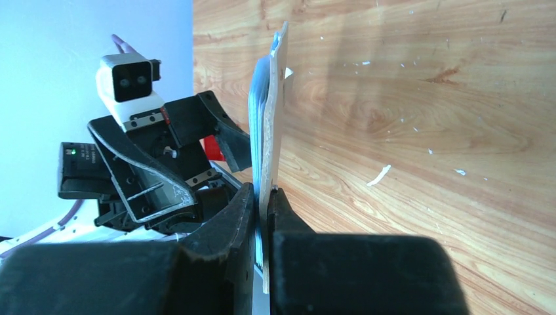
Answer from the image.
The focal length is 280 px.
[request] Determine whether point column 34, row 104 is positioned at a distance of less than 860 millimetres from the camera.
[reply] Yes.
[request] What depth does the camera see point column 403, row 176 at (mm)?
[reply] 241 millimetres, roughly.
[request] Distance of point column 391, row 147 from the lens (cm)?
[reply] 24.9 centimetres, roughly.
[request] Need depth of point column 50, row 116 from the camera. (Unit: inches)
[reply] 23.8 inches or so.
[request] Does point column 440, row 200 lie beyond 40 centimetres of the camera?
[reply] No.
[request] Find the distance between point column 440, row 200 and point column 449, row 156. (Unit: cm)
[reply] roughly 3.5 centimetres
